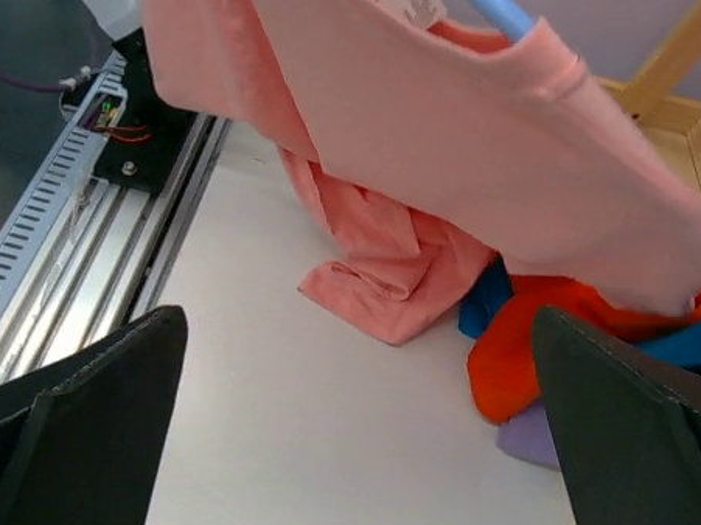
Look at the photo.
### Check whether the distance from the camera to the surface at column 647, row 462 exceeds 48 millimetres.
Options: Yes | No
Yes

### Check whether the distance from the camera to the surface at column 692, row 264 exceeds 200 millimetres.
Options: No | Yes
Yes

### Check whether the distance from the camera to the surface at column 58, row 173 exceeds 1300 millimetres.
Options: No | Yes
No

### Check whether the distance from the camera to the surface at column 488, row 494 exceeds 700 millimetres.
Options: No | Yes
No

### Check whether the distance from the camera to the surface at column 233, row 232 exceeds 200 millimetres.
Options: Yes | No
Yes

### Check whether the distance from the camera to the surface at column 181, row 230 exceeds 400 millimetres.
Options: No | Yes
Yes

